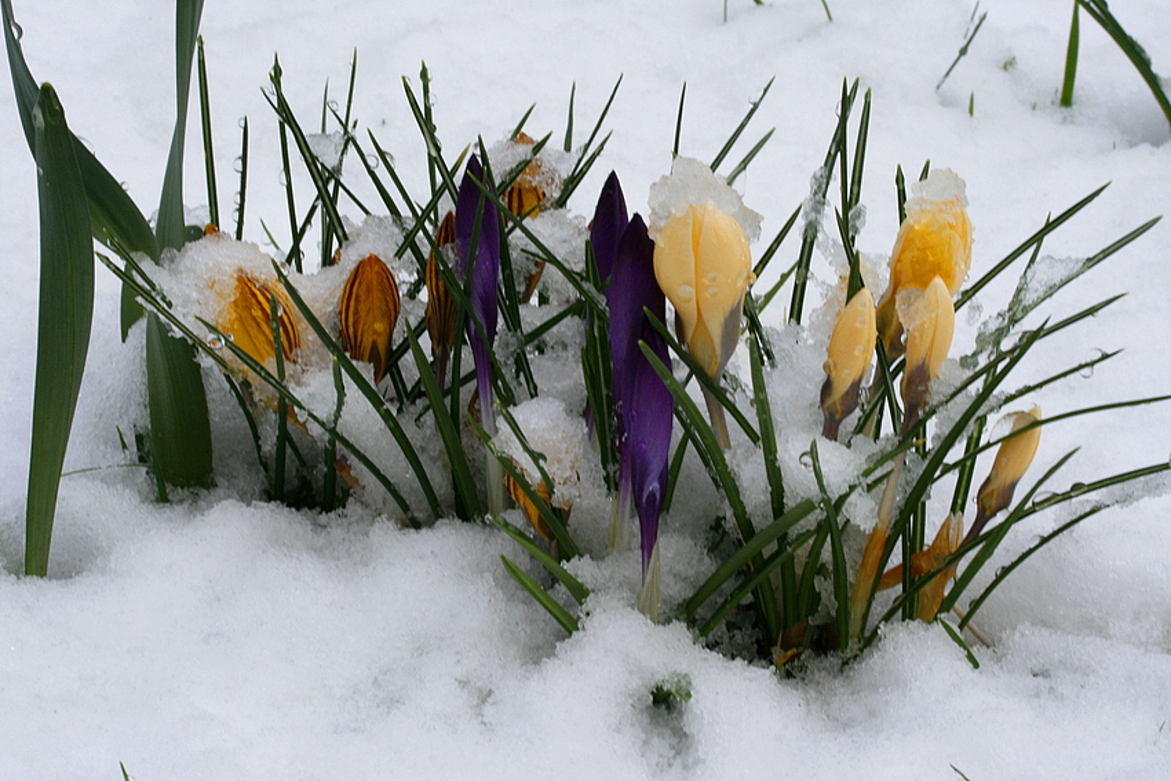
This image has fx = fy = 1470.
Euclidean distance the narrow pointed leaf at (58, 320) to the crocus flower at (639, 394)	4.7 inches
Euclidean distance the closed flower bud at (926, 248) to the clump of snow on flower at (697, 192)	1.8 inches
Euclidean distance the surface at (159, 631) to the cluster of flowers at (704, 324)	5.4 inches
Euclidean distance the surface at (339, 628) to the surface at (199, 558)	1.6 inches
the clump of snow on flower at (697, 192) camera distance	10.5 inches
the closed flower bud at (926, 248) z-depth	10.9 inches
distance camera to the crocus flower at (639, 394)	10.9 inches
